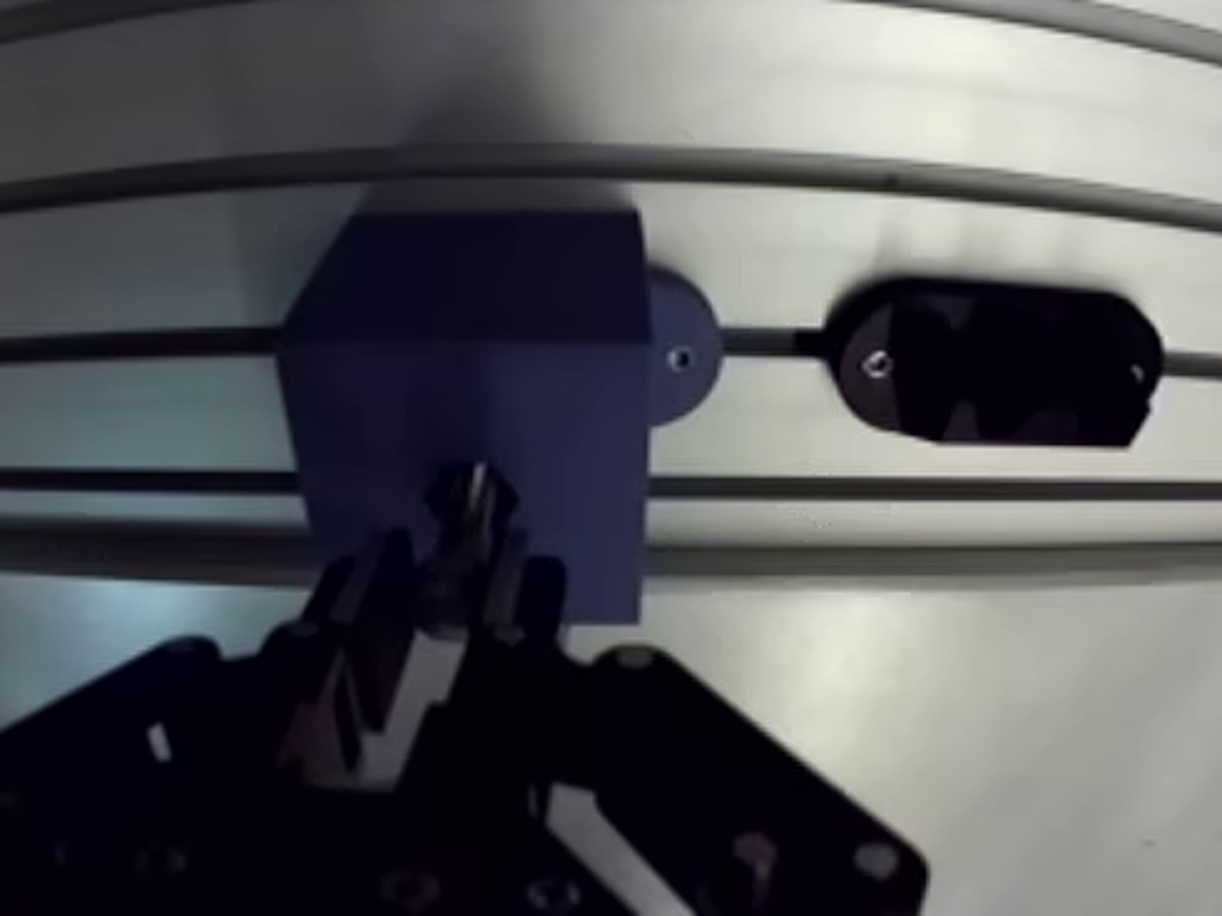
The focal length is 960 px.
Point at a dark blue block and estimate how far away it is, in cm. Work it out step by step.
Pixel: (466, 329)
Opposite edges: (289, 416), (648, 416)
Size in pixels = 648 - 289 = 359 px
Actual size ≈ 7.3 cm
Distance = focal length × actual size / size in pixels = 960 × 7.3 / 359 = 19.5 cm
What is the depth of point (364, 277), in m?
0.20
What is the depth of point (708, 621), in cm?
30.8
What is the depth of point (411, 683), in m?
0.32
